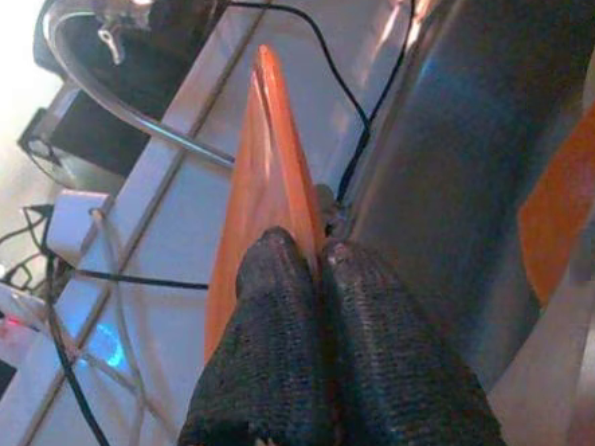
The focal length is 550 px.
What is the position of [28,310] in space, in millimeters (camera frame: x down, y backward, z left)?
(89, -534, 270)

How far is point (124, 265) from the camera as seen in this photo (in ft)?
1.859

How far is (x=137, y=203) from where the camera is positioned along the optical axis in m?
0.584

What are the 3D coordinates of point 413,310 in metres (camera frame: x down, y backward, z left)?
(0.012, -0.073, -0.015)

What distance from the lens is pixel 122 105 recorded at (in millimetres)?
537

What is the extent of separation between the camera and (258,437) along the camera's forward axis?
59mm

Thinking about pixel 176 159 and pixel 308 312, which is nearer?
pixel 308 312

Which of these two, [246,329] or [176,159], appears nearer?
[246,329]

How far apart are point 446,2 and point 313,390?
611mm

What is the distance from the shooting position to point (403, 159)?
0.571 meters

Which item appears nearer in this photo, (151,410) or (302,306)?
(302,306)

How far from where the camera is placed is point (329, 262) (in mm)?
84

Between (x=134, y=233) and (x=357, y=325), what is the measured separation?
0.537 metres

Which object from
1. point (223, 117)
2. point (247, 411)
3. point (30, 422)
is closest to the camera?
point (247, 411)

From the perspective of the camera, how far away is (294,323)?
0.070m

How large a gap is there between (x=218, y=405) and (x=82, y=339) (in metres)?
0.525

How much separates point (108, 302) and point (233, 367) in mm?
525

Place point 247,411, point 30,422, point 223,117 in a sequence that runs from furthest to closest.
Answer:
point 223,117, point 30,422, point 247,411

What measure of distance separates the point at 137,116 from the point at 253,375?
0.527 meters

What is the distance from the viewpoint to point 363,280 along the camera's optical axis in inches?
3.02

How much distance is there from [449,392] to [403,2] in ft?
2.511

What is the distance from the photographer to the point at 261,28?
0.681 metres

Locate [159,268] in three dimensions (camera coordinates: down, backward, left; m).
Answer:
(0.048, -0.576, 0.148)
